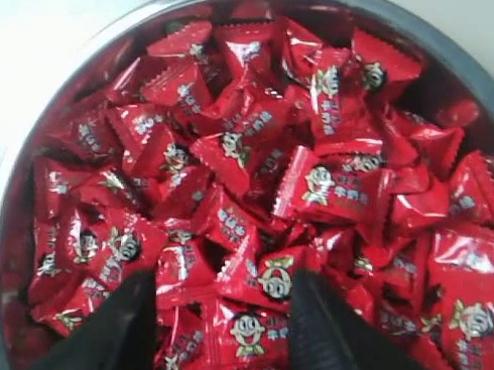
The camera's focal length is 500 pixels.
vertical fingertip jog to the bowl located at <330, 7> in wrist frame (m; positive means down) = -0.06
fingers to the bowl located at <330, 7> forward along the gripper's pointing direction (m) = 0.11
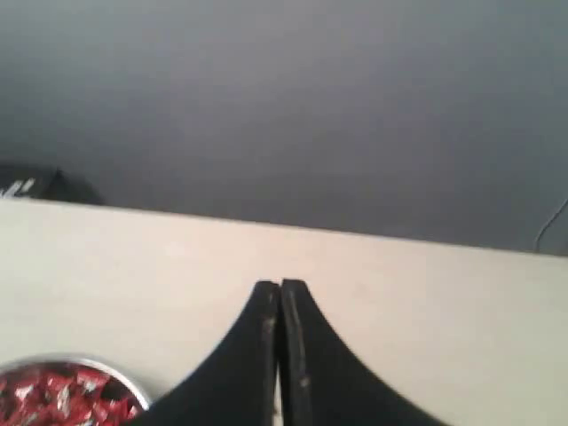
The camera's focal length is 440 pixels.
vertical fingertip jog to the red candy located at <64, 397> in wrist frame (m; positive means down) = 0.24
fingers to the red candy located at <64, 397> forward along the gripper's pointing direction (m) = 0.21
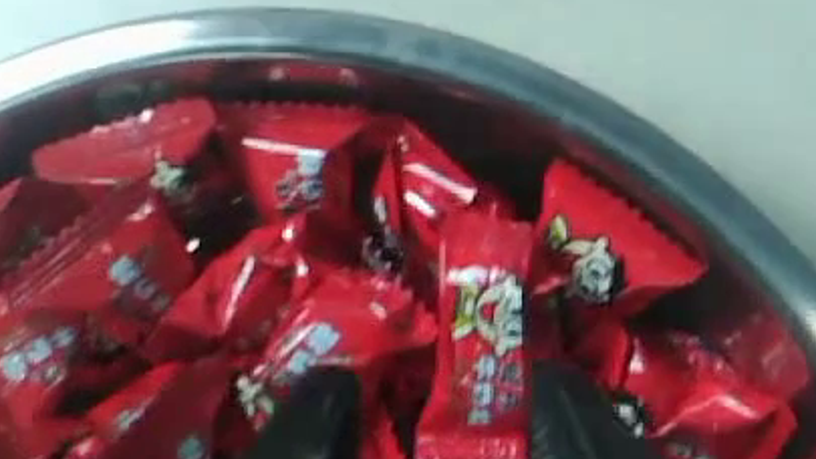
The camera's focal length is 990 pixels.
fingers to the red candy located at <619, 262> forward along the gripper's pointing direction (m) = 0.05
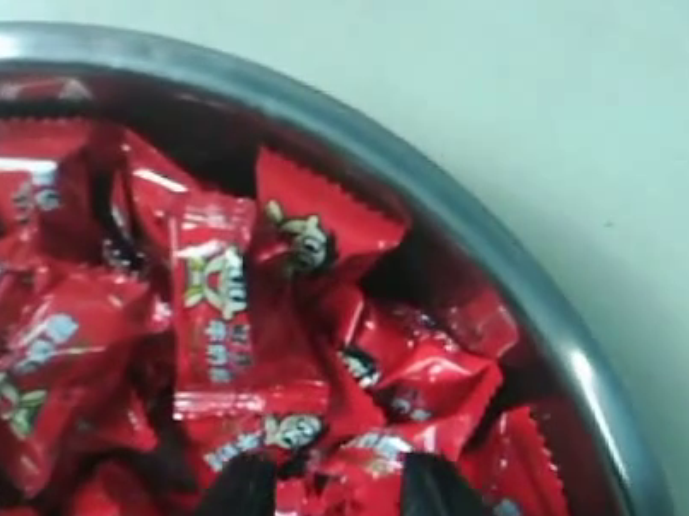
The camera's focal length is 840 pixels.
fingers to the bowl located at <206, 103> forward along the gripper's pointing direction (m) = 0.05
